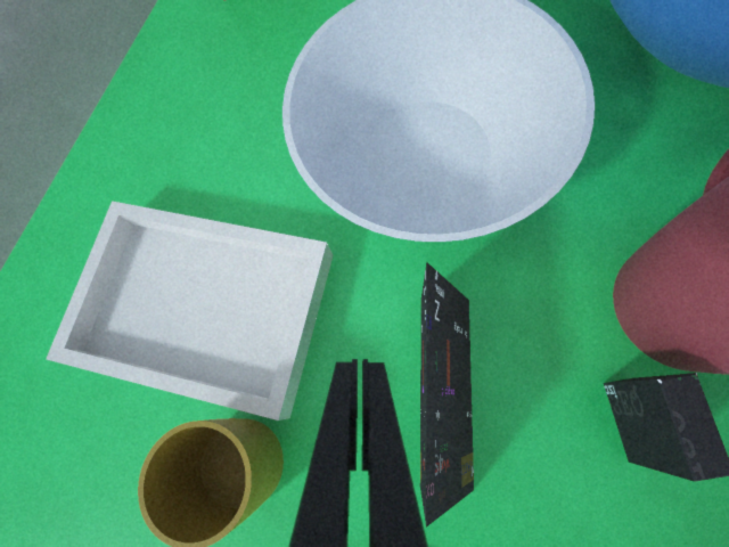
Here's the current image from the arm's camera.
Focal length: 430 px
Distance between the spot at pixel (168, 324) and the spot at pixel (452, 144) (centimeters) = 22.6
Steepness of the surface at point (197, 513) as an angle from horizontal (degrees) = 88
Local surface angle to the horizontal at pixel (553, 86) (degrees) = 56
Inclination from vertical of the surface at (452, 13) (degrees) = 34
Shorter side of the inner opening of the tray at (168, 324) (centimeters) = 8.9
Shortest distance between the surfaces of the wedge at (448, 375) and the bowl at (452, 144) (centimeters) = 1.6
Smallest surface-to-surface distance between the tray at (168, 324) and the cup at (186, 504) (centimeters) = 0.5
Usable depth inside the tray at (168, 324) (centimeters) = 1.6
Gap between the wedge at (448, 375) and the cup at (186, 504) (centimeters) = 7.8
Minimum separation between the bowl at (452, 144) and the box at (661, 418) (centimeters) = 9.5
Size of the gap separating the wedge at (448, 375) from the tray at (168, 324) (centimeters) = 6.3
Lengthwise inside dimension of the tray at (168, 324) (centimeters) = 13.3
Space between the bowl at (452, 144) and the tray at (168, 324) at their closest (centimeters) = 2.9
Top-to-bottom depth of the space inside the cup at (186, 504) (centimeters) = 5.5
